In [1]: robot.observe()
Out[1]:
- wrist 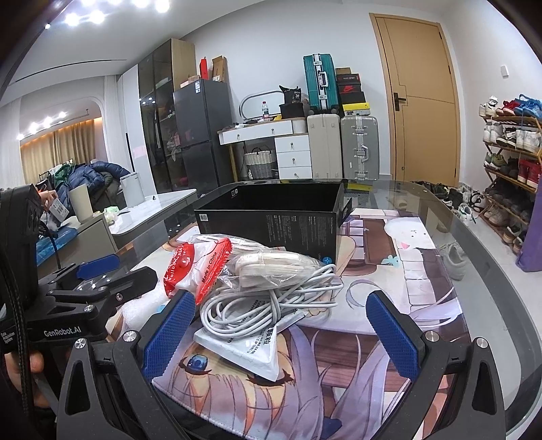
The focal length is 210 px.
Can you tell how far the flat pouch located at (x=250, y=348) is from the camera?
13.9 cm
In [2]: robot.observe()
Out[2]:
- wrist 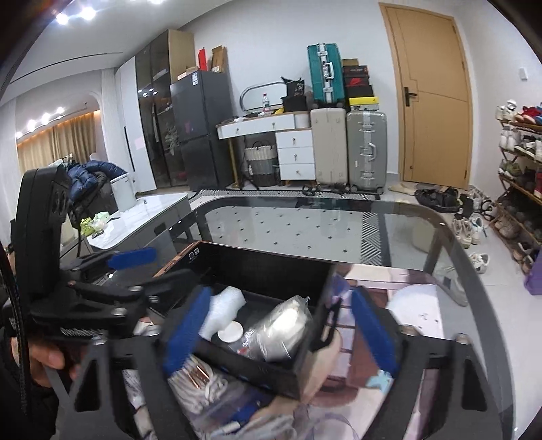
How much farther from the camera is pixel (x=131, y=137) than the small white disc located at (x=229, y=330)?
211.0 cm
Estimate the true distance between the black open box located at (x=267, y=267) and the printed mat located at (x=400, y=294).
17.7 cm
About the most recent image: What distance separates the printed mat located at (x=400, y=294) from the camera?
23.3 cm
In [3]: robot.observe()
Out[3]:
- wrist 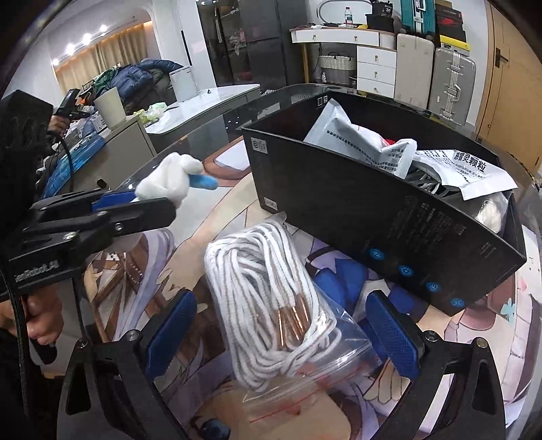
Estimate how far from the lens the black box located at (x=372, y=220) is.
10.0 cm
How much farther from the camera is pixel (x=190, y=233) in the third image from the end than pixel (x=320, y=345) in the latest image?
27.6 cm
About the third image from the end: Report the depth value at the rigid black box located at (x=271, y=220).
22.1 cm
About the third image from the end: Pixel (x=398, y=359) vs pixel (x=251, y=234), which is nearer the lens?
pixel (x=398, y=359)
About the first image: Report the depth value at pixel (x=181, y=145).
220.5 cm
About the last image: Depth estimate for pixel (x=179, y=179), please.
11.5 cm
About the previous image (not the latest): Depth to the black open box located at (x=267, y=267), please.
22.9 cm
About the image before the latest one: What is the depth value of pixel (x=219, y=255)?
25.3 cm
